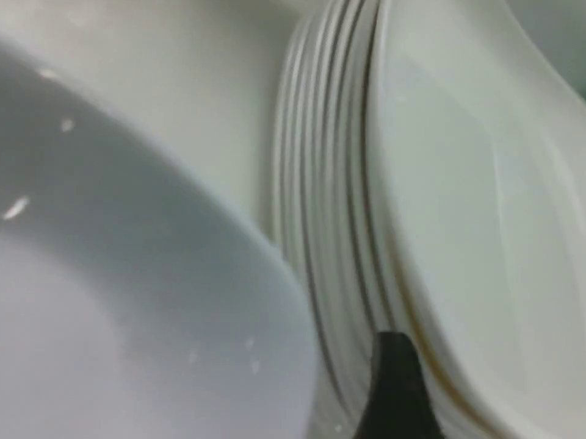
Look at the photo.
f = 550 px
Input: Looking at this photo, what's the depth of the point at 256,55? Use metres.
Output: about 0.295 m
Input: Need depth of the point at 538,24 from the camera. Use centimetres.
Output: about 33.0 cm
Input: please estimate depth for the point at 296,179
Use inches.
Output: about 8.9 in
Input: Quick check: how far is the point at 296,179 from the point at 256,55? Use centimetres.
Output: about 10.0 cm
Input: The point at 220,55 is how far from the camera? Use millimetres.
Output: about 276 mm
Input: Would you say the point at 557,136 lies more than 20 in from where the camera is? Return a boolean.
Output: false
